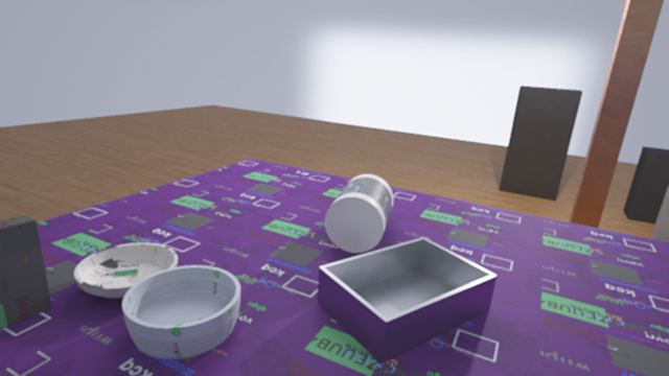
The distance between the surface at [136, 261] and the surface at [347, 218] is 22.7 cm.
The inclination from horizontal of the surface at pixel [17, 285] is 90 deg.
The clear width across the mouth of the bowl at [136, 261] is 8.1 cm.
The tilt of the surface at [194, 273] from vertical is 4 deg.
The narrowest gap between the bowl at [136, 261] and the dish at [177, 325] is 0.5 cm.
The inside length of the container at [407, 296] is 12.7 cm.
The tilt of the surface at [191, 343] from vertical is 9 deg.
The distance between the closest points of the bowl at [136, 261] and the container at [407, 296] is 13.7 cm.
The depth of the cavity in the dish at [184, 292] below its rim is 2.4 cm.
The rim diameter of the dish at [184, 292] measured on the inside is 8.1 cm.
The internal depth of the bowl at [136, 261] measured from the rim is 1.7 cm.
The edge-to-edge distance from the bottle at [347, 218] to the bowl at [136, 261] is 16.4 cm.
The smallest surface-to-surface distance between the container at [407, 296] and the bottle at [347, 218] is 4.0 cm.
